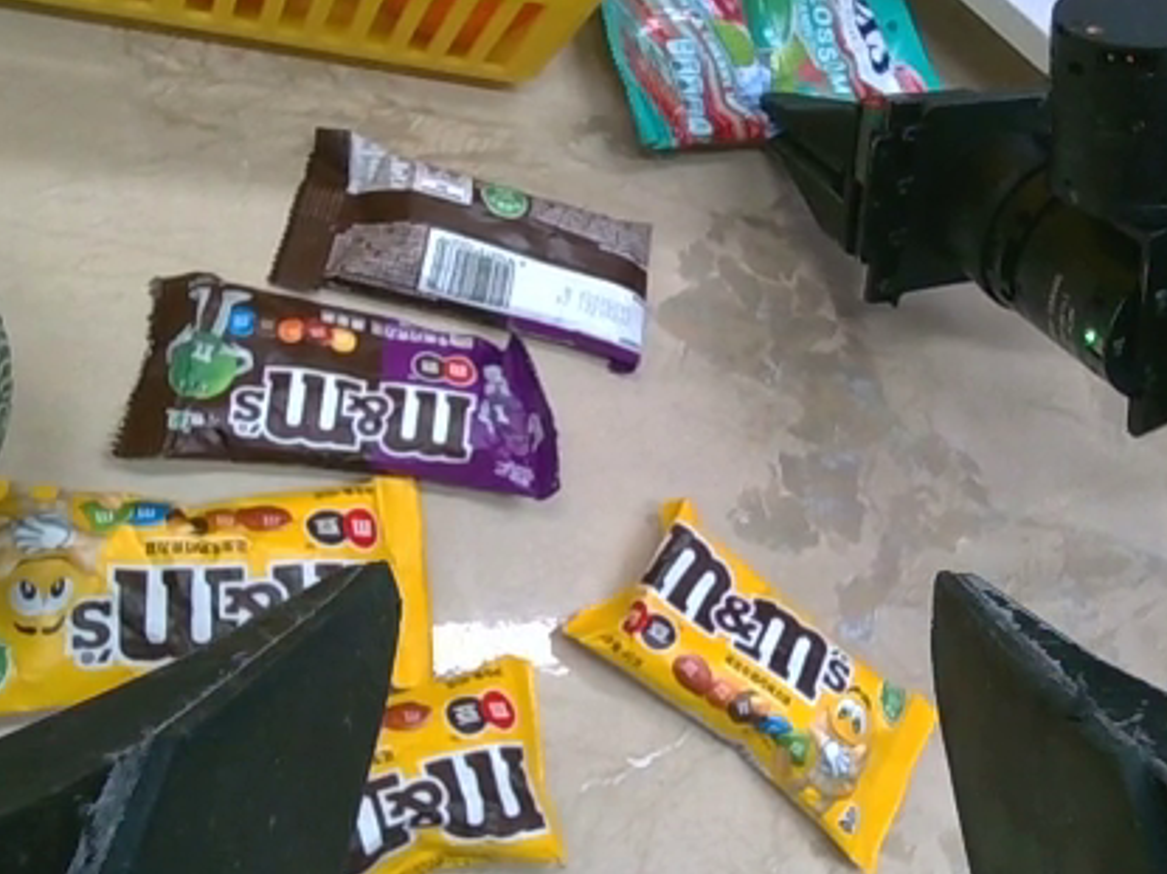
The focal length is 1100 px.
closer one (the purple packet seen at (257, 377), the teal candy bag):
The purple packet.
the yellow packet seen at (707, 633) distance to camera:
35.8 cm.
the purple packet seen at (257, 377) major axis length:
12.1 cm.
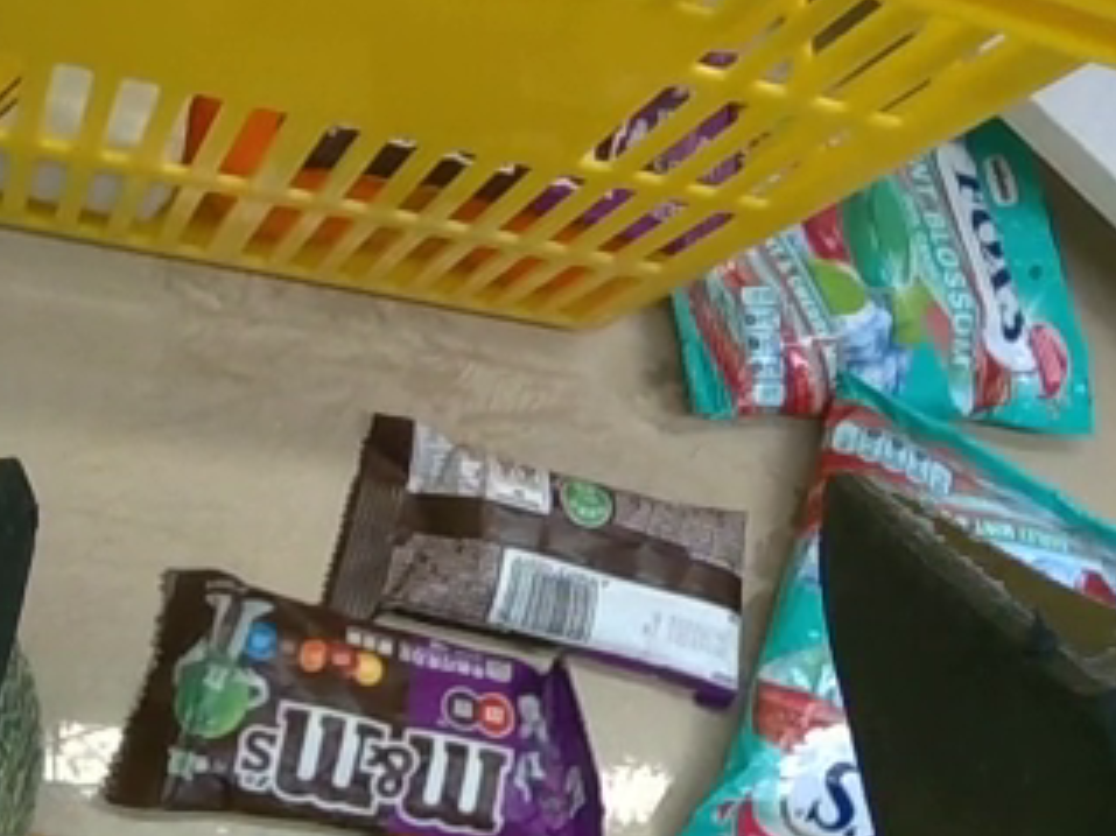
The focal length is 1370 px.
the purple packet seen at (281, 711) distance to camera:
34.9 cm.
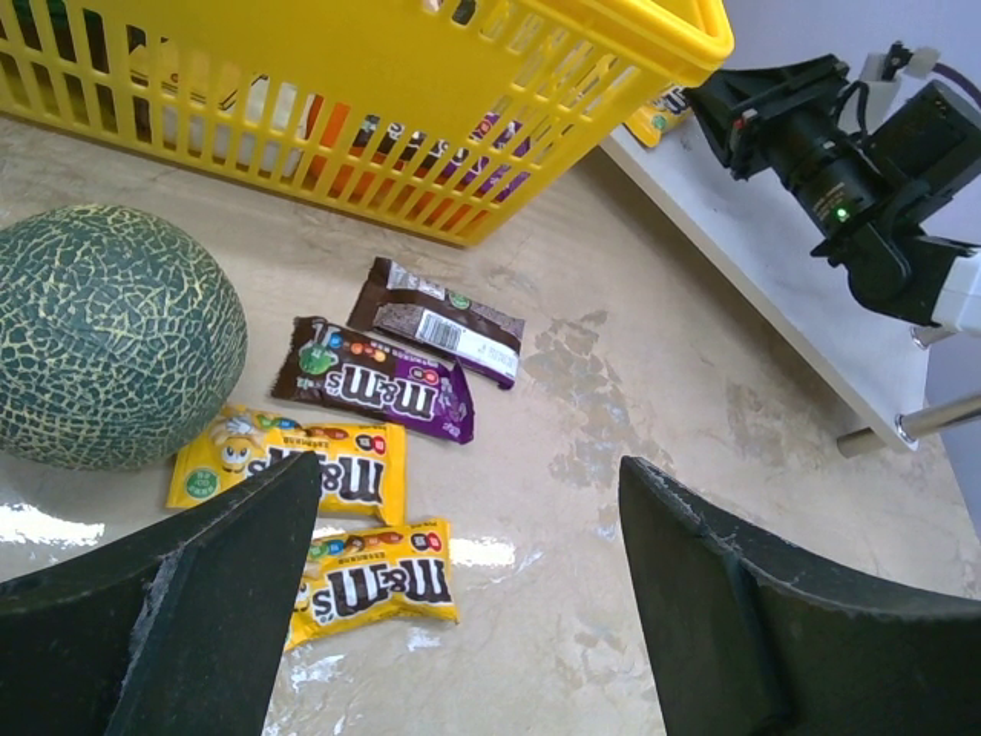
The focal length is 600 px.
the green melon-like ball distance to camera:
22.8 cm.
